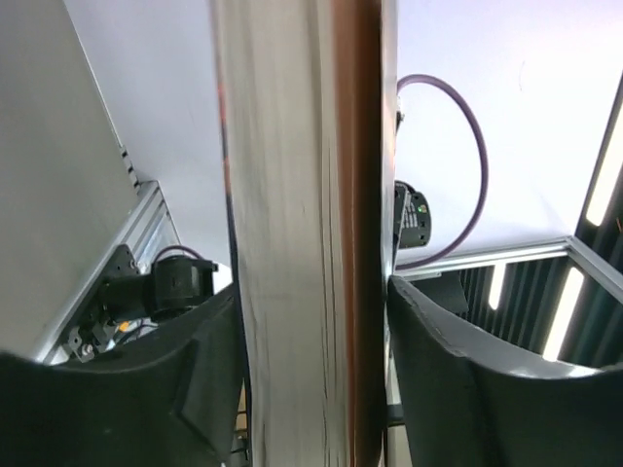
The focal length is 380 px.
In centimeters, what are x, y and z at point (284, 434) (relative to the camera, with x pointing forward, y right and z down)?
(11.3, -1.0, 6.0)

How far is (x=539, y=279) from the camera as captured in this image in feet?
7.835

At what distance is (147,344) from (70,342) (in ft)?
1.472

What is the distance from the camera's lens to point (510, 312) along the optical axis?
8.582 feet

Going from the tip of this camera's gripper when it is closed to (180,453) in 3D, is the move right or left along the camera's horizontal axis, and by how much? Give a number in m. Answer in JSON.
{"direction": "left", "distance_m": 0.029}

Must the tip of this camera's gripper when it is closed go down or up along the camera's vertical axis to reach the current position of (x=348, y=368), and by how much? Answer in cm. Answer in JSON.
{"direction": "down", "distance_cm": 1.9}

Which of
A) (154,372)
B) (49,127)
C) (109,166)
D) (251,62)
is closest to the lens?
(154,372)

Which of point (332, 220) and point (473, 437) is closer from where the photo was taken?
point (473, 437)

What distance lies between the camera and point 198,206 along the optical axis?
31.95 inches

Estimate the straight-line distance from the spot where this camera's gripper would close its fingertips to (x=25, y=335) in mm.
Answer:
385

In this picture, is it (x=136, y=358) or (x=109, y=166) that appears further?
(x=109, y=166)

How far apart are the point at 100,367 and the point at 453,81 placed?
2.524 feet

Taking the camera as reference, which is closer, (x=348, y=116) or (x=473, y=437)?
(x=473, y=437)

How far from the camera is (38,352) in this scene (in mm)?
394

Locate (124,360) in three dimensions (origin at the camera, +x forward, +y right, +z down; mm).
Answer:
(68, -35, 23)

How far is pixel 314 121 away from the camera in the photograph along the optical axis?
0.094 metres

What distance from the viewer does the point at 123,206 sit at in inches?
24.43

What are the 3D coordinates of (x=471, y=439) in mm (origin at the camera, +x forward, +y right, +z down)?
(65, 27, 36)

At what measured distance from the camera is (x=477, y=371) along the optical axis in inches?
2.42

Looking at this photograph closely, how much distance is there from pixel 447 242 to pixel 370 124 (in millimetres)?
862

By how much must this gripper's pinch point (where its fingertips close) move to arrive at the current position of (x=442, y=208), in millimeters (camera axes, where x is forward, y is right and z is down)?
(706, 282, -76)

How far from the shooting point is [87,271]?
499 millimetres

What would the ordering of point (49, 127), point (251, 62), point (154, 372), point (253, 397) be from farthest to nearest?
point (49, 127)
point (253, 397)
point (251, 62)
point (154, 372)

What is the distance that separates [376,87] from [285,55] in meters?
0.025

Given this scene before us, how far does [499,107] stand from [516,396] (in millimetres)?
811

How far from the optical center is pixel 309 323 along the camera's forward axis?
10.6cm

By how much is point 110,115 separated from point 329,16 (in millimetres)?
725
